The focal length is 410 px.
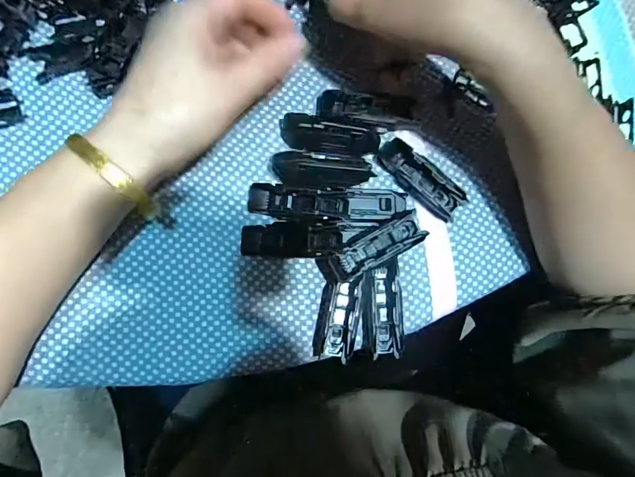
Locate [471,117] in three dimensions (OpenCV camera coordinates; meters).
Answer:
(0.112, -0.088, 0.301)

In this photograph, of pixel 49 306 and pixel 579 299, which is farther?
pixel 579 299

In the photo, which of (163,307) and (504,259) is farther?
(504,259)

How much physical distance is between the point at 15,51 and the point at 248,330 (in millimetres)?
230

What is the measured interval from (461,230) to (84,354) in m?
0.259

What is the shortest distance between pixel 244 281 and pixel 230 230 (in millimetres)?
34

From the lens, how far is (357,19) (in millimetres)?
225

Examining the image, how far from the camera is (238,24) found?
21.9 centimetres

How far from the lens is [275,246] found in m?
0.270

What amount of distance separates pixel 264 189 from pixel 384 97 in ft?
0.355

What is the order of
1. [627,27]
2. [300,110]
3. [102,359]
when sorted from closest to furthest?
[102,359] < [300,110] < [627,27]

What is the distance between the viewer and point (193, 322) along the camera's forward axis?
262mm

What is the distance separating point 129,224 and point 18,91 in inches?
4.34

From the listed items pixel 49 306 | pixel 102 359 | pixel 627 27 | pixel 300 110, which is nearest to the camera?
pixel 49 306

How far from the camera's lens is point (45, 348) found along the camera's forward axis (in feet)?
0.823

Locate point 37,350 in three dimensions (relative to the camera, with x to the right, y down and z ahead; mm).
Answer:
(-169, 67, 250)

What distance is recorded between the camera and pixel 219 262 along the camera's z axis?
26.8 cm

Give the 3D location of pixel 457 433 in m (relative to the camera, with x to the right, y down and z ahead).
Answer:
(0.086, 0.119, 0.252)

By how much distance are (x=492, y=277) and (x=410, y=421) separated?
11.4 centimetres

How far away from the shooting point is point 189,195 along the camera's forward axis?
27.0 centimetres

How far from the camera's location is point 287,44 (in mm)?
216

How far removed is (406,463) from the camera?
253 mm

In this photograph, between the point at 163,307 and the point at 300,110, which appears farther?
the point at 300,110
